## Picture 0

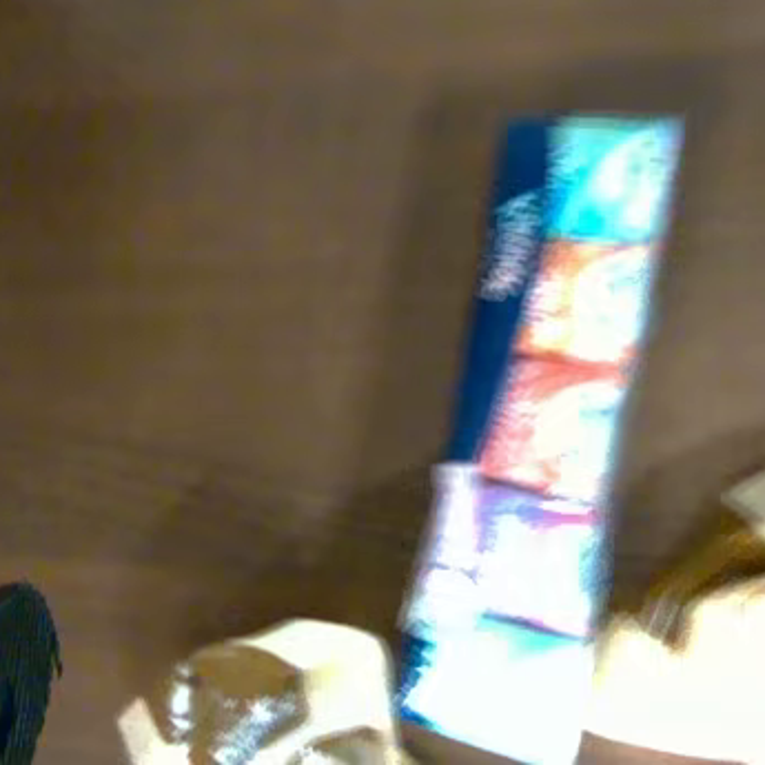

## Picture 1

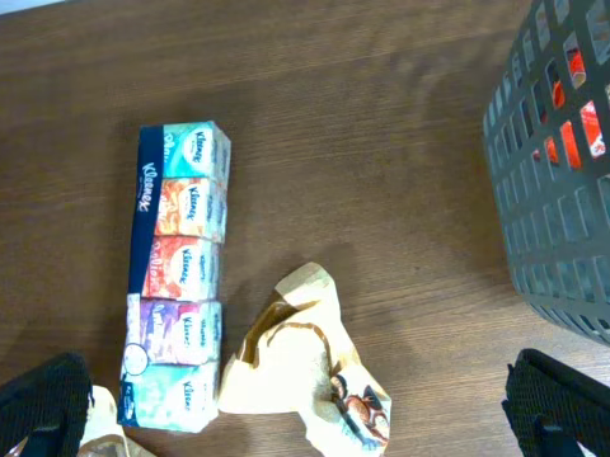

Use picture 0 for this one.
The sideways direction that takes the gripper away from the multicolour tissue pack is left.
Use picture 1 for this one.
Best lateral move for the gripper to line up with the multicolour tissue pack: left.
